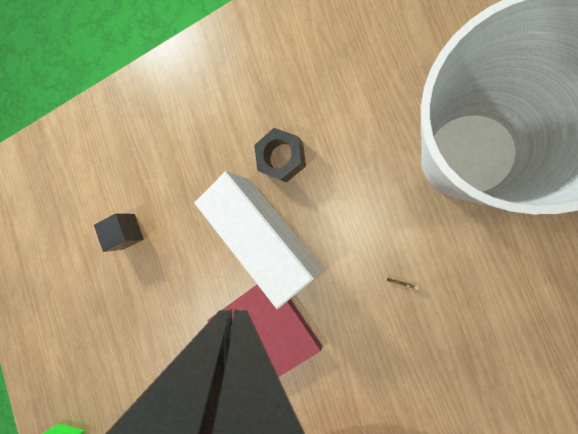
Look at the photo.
Quick one: depth of the bolt at pixel column 403, row 284? Roughly is fine.
9 in.
Compare the depth of the cup at pixel column 520, row 104 and the tile at pixel column 278, row 330; which is closer to the camera?
The cup.
depth check: the block at pixel column 259, row 237 vs the cube at pixel column 118, row 231, which is farther
The cube.
How much distance separates the camera from the nut at pixel column 269, row 147? Roughly is fine.
9 in.
Please tell me the depth of the spot at pixel column 361, row 78 as seen from the camera. Roughly is fine.
9 in.
Which of the two, the spot at pixel column 81, row 78 or the spot at pixel column 144, row 160, is further from the camera?
The spot at pixel column 81, row 78.
What is the distance between the camera and the spot at pixel column 483, row 225? Roughly is fine.
8 in.
